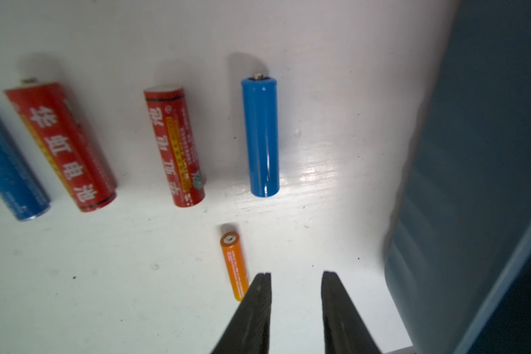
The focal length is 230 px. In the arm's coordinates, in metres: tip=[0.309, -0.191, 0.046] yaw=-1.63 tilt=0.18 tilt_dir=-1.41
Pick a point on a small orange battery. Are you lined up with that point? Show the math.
Small orange battery: at (231, 247)
Where the gripper would land: (288, 222)
Offset right in the image ≈ -0.031 m
Offset up in the image ≈ -0.003 m
Image right, in the arm's axes = (cos(yaw), sin(yaw)) = (cos(-1.63), sin(-1.63)) = (-0.059, -0.998)
Image up, in the arm's axes = (-sin(yaw), cos(yaw)) = (0.998, -0.059)
Move = offset right × image right + offset up × image up = -0.031 × (-0.059, -0.998) + (-0.003) × (0.998, -0.059) = (-0.001, 0.031) m
New position = tip + move = (0.309, -0.191) + (-0.001, 0.031) = (0.308, -0.160) m
Distance to move = √((-0.001)² + 0.031²) = 0.031 m
Lined up (within 0.02 m)? 0.031 ≥ 0.02, so no
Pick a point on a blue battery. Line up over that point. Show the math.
Blue battery: at (258, 86)
Where the gripper would land: (288, 222)
Offset right in the image ≈ -0.011 m
Offset up in the image ≈ 0.073 m
Image right, in the arm's axes = (cos(yaw), sin(yaw)) = (cos(-1.63), sin(-1.63)) = (-0.059, -0.998)
Image up, in the arm's axes = (-sin(yaw), cos(yaw)) = (0.998, -0.059)
Move = offset right × image right + offset up × image up = -0.011 × (-0.059, -0.998) + 0.073 × (0.998, -0.059) = (0.074, 0.007) m
New position = tip + move = (0.309, -0.191) + (0.074, 0.007) = (0.383, -0.184) m
Distance to move = √(0.074² + 0.007²) = 0.074 m
Lined up before the move (within 0.02 m)? 0.074 ≥ 0.02, so no
